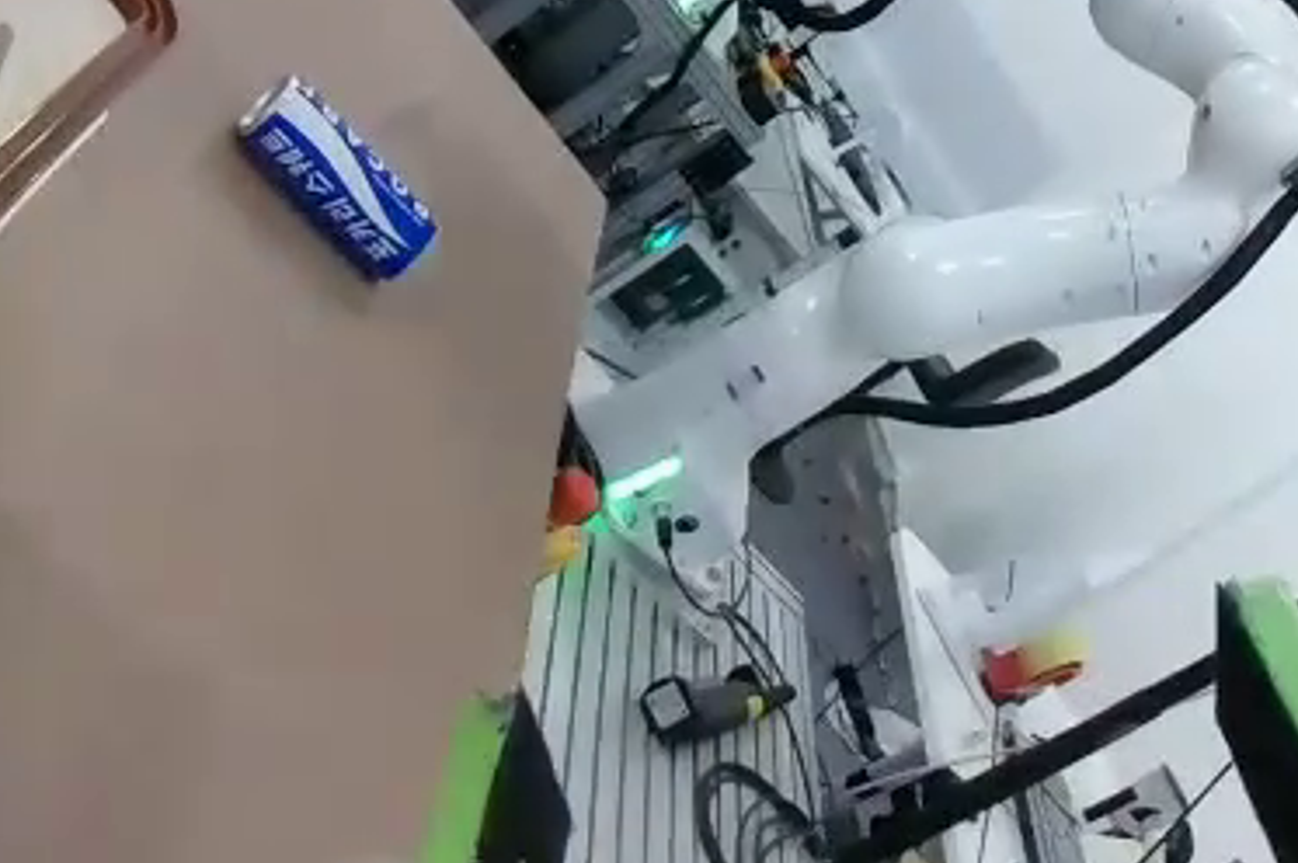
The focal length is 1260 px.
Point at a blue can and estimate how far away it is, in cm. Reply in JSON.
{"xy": [294, 137], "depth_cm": 74.0}
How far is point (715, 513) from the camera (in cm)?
104.3
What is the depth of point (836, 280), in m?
0.99
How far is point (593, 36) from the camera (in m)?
2.24
